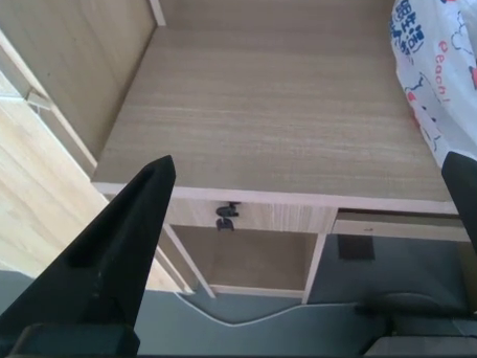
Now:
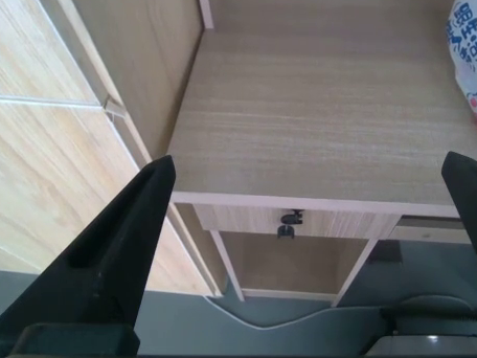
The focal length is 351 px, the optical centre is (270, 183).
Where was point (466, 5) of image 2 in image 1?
[406, 0]
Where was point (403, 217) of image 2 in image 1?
[339, 210]
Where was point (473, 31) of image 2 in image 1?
[411, 25]
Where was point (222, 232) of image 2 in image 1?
[173, 226]
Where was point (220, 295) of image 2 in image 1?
[190, 292]
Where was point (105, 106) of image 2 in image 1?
[26, 98]
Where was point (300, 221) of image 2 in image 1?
[236, 213]
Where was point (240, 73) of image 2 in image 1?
[186, 69]
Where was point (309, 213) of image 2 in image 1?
[246, 205]
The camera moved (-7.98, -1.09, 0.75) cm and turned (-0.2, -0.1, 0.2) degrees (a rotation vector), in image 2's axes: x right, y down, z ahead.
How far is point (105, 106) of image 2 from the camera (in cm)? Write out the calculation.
Same point in image 1: (26, 98)
Lens distortion: small
Corrected for the turn = (26, 98) rotated by (0.2, 0.1, -0.2) degrees = (26, 98)
Disparity in x = 26 - 105 = -79 px
Pixels from centre = 26 - 270 = -244 px
Depth = (focal length * move right - pixels from centre * move ahead) / disparity = (351 * (-7.98) - (-244) * 0.75) / (-79) = (-2800.98 - (-183)) / (-79) = -2617.98 / (-79) = 33.1 cm
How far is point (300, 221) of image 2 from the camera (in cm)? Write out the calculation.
Same point in image 1: (236, 213)
Lens distortion: small
Corrected for the turn = (236, 213) rotated by (0.2, 0.1, -0.2) degrees = (237, 212)
Disparity in x = 237 - 300 = -63 px
Pixels from centre = 237 - 270 = -33 px
Depth = (focal length * move right - pixels from centre * move ahead) / disparity = (351 * (-7.98) - (-33) * 0.75) / (-63) = (-2800.98 - (-24.75)) / (-63) = -2776.23 / (-63) = 44.1 cm
